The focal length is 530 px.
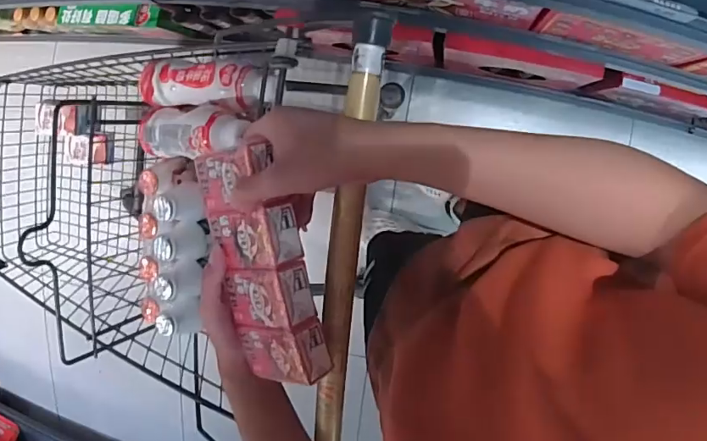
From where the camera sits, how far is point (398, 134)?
0.340 metres

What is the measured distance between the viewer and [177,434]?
5.316 feet

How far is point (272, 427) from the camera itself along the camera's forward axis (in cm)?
46.7

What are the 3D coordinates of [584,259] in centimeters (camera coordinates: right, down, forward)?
(18.0, 3.1, 38.3)

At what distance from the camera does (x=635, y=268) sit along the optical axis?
1.217 ft

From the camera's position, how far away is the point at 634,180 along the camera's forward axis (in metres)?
0.307

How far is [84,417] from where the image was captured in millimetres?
1707

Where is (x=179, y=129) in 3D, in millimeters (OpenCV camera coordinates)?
(-200, -101, 570)

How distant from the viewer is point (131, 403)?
5.323 ft

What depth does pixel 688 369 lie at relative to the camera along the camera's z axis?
0.651ft

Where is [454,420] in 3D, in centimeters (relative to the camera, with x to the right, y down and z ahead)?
(6.0, 12.6, 30.8)

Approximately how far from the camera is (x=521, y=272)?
385 millimetres
